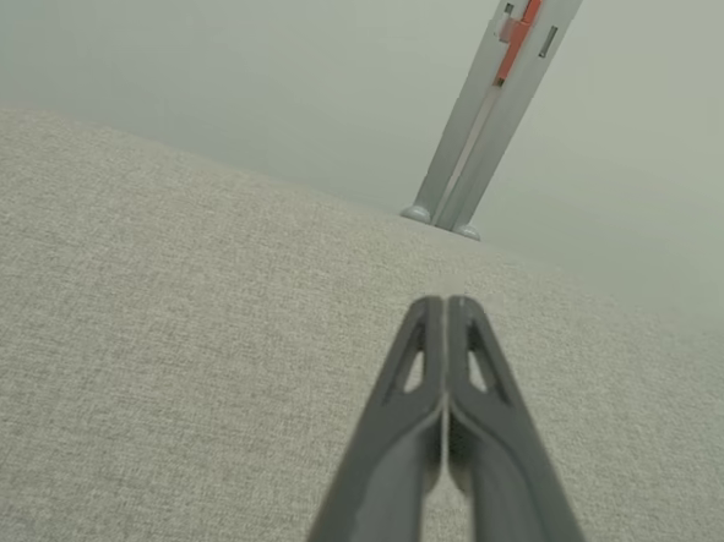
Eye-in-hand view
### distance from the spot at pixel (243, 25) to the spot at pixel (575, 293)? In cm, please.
Around 45.5 centimetres, point to point.

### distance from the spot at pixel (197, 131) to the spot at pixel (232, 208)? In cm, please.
Around 38.8 centimetres, point to point.

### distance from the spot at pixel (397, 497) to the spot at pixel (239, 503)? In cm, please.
Around 15.7 centimetres, point to point.

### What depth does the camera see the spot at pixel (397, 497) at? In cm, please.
Close to 6.8 centimetres.

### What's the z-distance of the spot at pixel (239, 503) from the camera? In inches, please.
Looks like 8.2 inches.

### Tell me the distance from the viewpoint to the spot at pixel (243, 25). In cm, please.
Roughly 65.2 centimetres.

